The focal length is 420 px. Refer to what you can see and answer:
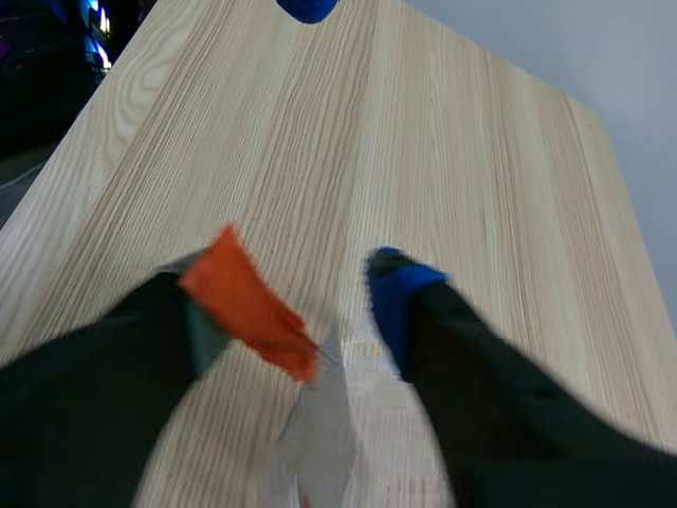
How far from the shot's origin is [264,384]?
0.246 metres

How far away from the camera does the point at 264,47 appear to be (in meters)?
0.387

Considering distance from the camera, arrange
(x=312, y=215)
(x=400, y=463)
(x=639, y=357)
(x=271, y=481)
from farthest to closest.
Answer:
(x=639, y=357) → (x=312, y=215) → (x=400, y=463) → (x=271, y=481)

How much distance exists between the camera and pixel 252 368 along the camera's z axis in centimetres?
24.7

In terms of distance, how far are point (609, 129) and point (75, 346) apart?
0.759m

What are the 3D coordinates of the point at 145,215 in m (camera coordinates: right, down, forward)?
(-0.129, -0.023, 0.266)

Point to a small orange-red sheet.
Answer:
(250, 303)

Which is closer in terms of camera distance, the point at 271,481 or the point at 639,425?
the point at 271,481

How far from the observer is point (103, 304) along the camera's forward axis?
0.758 feet

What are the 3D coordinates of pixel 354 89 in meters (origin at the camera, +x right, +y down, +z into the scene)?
(0.010, -0.162, 0.412)

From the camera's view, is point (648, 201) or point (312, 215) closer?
point (312, 215)

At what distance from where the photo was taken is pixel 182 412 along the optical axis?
8.70 inches

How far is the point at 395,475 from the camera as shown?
0.818 feet

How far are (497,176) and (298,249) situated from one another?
0.841 ft

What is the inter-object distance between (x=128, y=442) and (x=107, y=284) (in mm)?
197

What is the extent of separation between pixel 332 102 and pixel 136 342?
14.04 inches

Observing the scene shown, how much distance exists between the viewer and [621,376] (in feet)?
1.223

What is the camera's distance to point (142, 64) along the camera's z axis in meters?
0.321
